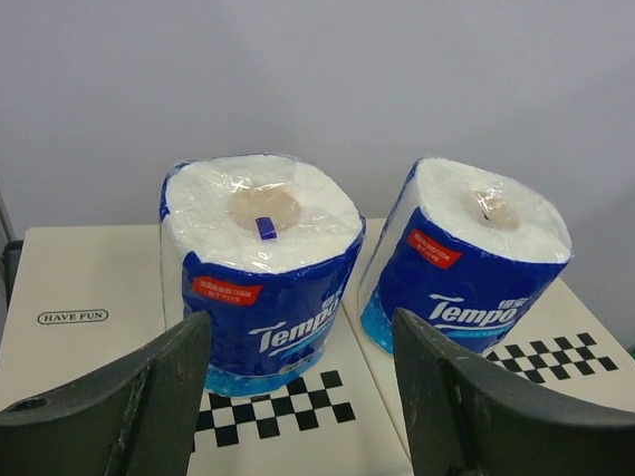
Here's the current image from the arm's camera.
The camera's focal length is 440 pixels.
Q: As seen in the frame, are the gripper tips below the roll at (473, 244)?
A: Yes.
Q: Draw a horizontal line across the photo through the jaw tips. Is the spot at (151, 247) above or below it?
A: Above.
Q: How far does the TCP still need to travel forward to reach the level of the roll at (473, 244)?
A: 8.1 centimetres.
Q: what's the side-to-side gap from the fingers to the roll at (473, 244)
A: 9.4 centimetres right.
